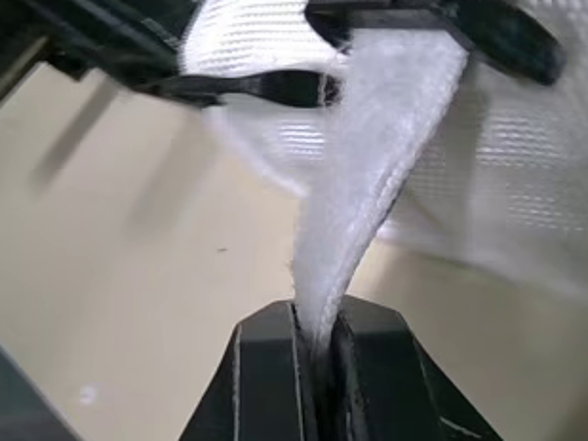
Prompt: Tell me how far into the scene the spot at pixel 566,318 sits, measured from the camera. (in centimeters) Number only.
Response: 12.0

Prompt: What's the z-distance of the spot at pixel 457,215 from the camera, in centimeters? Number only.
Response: 11.9

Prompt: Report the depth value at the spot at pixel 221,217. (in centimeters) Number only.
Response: 17.3

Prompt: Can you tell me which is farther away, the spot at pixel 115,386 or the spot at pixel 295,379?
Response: spot at pixel 115,386

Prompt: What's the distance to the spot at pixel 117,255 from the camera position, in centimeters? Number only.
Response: 18.9

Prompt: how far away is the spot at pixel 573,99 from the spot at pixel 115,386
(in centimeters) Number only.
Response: 12.7

